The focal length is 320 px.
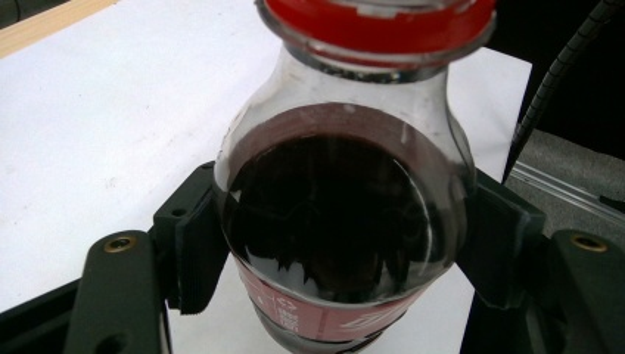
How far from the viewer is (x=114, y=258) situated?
0.208 feet

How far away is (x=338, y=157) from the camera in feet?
0.213

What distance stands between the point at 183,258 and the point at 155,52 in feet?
1.175

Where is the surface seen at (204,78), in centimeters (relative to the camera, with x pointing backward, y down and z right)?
(-33.6, -10.3, -11.3)

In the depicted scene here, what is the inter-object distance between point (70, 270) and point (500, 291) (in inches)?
9.77

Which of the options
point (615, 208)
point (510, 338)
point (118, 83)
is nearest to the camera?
point (510, 338)

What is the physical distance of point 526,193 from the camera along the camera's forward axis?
899 millimetres

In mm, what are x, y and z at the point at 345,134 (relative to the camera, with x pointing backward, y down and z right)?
(-64, -8, 7)

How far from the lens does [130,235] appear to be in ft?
0.232

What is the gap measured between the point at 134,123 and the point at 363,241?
0.290 meters

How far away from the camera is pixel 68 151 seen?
268 mm

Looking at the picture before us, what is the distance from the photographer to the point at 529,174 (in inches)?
37.06

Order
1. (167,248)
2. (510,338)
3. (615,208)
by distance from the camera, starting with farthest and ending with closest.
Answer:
(615,208)
(510,338)
(167,248)

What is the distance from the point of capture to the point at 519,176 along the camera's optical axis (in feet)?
3.076

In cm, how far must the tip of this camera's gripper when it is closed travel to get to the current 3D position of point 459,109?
26.9

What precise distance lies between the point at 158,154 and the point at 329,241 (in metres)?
0.247

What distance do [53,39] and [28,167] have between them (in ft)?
0.636

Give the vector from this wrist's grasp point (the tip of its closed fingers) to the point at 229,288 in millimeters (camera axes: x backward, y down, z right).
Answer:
(-99, 68, -65)

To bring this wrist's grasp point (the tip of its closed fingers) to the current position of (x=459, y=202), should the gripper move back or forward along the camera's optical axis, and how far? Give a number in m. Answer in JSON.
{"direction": "back", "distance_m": 0.036}

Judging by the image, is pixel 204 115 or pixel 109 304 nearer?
pixel 109 304

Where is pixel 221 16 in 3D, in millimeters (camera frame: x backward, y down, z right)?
(-414, -208, -116)

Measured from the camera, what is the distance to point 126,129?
28.7 centimetres

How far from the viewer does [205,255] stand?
0.262ft

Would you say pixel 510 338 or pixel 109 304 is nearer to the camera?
pixel 109 304

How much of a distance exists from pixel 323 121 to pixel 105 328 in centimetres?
5.0

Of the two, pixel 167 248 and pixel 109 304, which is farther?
pixel 167 248

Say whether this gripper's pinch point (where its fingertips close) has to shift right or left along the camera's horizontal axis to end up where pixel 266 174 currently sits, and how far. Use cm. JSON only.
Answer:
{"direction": "left", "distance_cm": 2.1}
